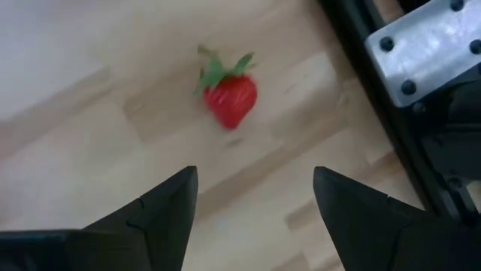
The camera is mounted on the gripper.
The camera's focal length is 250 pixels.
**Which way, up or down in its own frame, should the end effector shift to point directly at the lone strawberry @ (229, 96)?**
It's up in the gripper's frame.

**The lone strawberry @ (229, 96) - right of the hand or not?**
Nope.

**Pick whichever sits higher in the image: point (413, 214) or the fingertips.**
In the image, the fingertips appear higher than point (413, 214).

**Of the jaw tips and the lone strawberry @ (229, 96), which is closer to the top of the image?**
The lone strawberry @ (229, 96) is nearer the top of the image than the jaw tips.

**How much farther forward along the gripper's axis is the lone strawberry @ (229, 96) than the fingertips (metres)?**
0.043m ahead.

